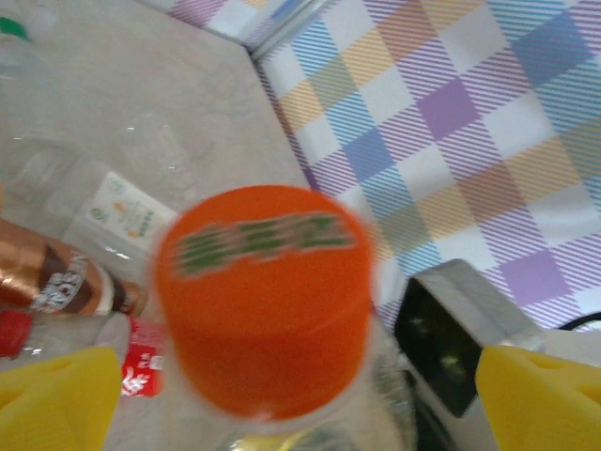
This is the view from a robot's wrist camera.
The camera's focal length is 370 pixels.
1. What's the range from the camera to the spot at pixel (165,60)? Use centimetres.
about 56.7 cm
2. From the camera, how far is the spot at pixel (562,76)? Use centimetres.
about 59.9 cm
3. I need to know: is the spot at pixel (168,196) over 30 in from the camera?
no
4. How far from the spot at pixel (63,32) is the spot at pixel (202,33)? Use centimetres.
about 30.4 cm
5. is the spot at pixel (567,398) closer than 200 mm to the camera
yes
